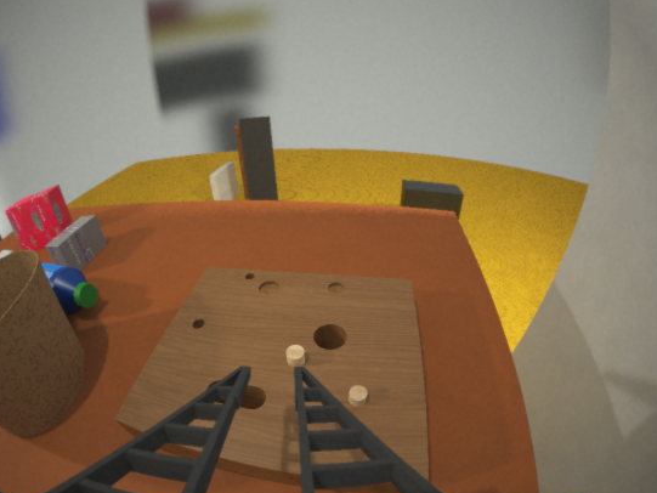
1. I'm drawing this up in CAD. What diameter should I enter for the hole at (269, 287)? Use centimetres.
approx. 1.9 cm
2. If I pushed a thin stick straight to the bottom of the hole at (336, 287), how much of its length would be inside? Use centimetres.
approx. 0.4 cm
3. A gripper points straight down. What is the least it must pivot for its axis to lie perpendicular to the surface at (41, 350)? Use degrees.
approx. 84 deg
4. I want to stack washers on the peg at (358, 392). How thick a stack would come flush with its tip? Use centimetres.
approx. 0.8 cm
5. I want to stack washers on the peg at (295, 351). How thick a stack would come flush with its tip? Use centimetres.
approx. 1.1 cm
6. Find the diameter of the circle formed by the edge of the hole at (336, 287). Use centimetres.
approx. 1.5 cm
